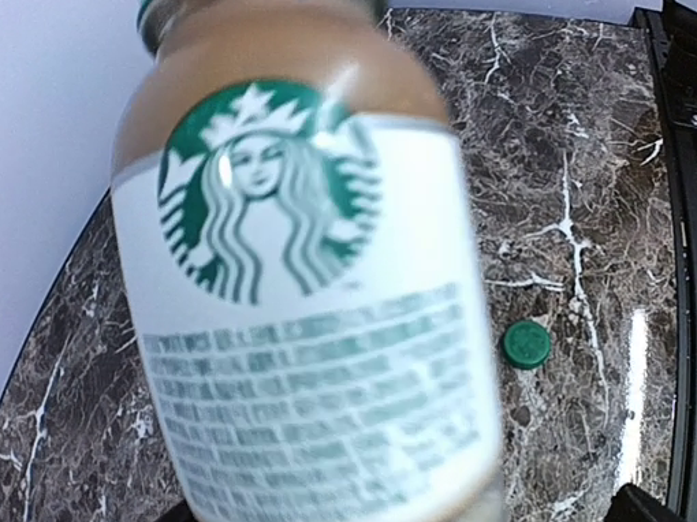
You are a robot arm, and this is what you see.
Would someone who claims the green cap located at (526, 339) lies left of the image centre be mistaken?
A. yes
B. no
A
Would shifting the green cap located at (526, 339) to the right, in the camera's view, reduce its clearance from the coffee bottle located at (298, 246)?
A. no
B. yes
A
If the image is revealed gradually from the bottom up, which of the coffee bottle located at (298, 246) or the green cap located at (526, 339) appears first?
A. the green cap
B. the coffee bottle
A
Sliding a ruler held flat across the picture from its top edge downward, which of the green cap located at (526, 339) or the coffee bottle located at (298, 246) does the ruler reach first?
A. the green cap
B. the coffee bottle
B
